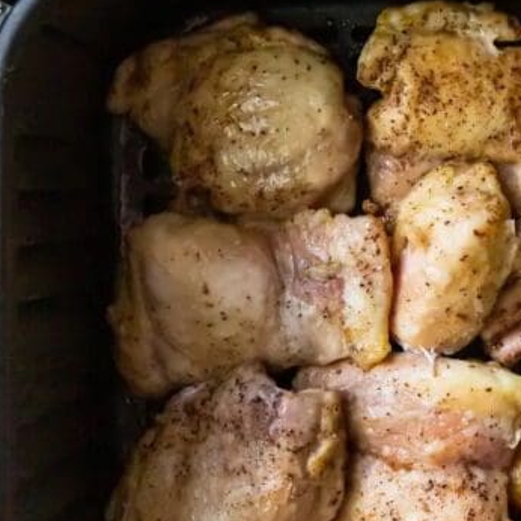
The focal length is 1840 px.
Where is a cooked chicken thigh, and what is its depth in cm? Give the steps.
Location: (247, 295)
Edges: (109, 313), (389, 277)
Span in pixels = √((389 - 109)² + (313 - 277)²) = 282 px
Real span ≈ 7.9 cm
Distance = focal length · real span / span in pixels = 1840 · 7.9 / 282 = 51.5 cm
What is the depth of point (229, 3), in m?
0.53
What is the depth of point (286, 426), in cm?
50.5
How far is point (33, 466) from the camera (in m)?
0.49
